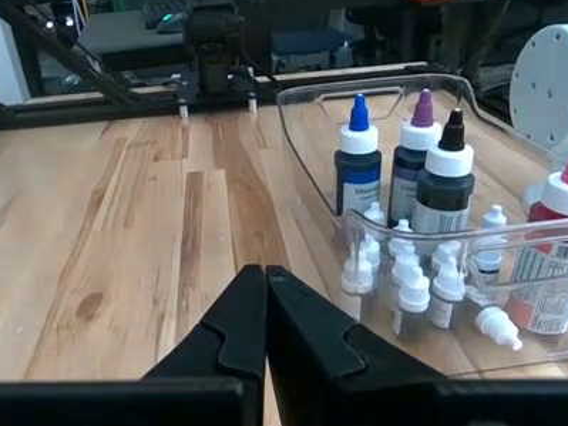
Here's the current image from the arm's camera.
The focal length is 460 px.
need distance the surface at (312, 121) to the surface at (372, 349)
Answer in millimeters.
611 mm.
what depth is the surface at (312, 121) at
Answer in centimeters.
66.0 cm.
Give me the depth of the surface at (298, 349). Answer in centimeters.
7.5 cm.
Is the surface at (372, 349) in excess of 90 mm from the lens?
No.
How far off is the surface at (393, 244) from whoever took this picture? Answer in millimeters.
282 mm.
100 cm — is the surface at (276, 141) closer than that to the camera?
Yes.
